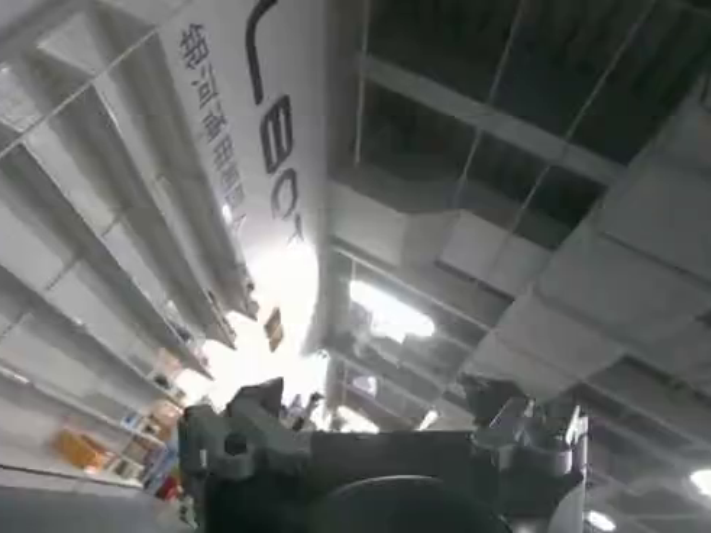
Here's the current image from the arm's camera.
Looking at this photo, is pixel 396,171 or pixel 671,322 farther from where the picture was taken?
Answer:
pixel 396,171
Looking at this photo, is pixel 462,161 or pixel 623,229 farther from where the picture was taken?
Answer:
pixel 462,161
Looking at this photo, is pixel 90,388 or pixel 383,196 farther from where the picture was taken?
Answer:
pixel 383,196
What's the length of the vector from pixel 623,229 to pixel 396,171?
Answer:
8.3 feet
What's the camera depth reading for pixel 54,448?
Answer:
9.1 feet
